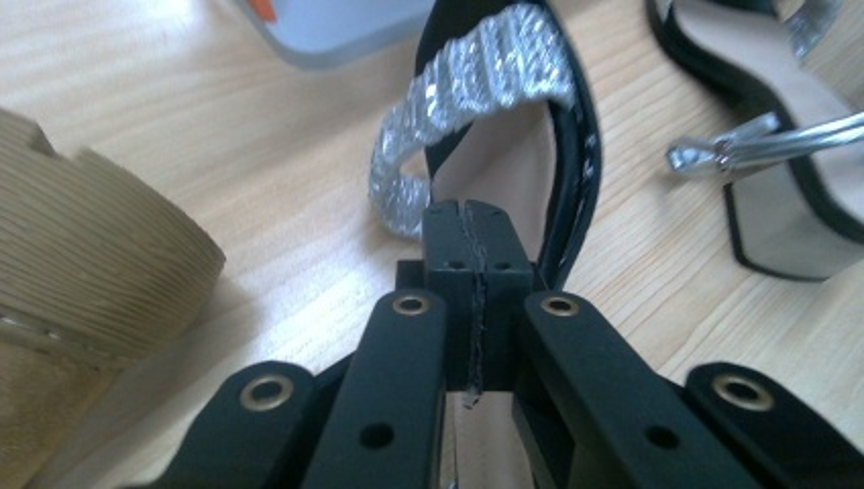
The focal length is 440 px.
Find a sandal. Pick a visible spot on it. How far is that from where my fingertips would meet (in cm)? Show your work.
Where the fingertips would meet: at (451, 225), depth ≈ 10.8 cm
Sandal: at (496, 106), depth ≈ 11.0 cm
Ahead = object depth − fingertip depth = 11.0 − 10.8 = 0.2 cm
Right of the fingertips ≈ 1.1 cm
Down from the fingertips ≈ -3.0 cm
Distance = √(ahead² + right² + down²) = √(0.2² + 1.1² + (-3.0)²) = 3.2 cm
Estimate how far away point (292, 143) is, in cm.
21.1
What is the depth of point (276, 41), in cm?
22.3
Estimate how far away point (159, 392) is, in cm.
16.0
